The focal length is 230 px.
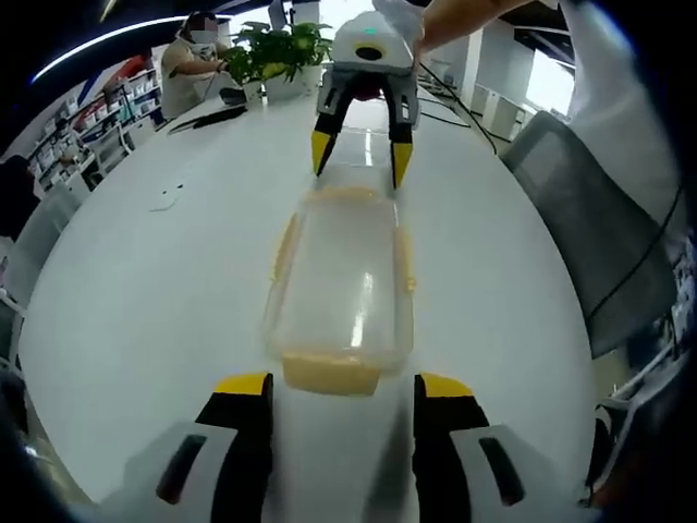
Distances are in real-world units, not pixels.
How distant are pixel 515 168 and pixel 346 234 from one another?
1.390 ft

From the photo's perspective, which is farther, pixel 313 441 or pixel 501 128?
pixel 501 128

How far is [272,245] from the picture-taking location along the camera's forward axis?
212 mm

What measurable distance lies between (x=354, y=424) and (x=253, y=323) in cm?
10.6

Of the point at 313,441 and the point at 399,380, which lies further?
the point at 399,380

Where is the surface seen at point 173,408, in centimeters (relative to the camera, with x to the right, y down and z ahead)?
(-13.6, 11.0, 12.0)

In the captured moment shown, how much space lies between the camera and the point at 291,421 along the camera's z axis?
0.127 metres

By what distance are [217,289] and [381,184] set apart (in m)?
0.220

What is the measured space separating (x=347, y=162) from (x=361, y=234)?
145 millimetres

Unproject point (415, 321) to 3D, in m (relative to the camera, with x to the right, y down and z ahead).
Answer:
(0.055, 0.040, 0.170)

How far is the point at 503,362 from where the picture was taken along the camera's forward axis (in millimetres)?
146

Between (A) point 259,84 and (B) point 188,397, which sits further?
(A) point 259,84

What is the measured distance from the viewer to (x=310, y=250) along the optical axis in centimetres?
20.7

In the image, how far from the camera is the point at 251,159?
1.042 feet

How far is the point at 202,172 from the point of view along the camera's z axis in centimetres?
30.7

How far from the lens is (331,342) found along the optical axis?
0.158m

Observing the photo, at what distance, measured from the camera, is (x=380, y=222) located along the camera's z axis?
0.229 meters

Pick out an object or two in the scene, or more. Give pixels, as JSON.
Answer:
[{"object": "round white table", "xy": [143, 283]}]
